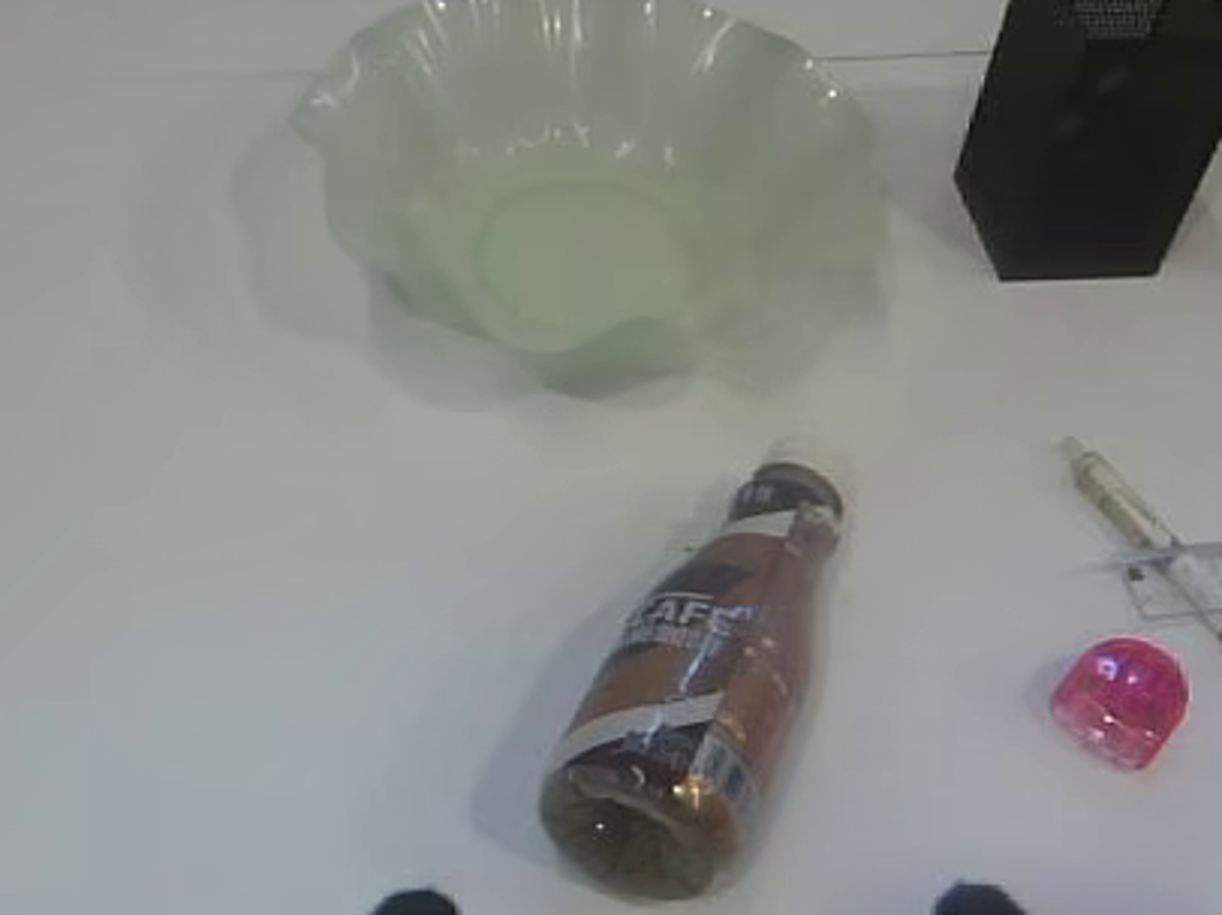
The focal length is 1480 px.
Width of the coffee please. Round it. 2 inches
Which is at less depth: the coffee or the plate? the coffee
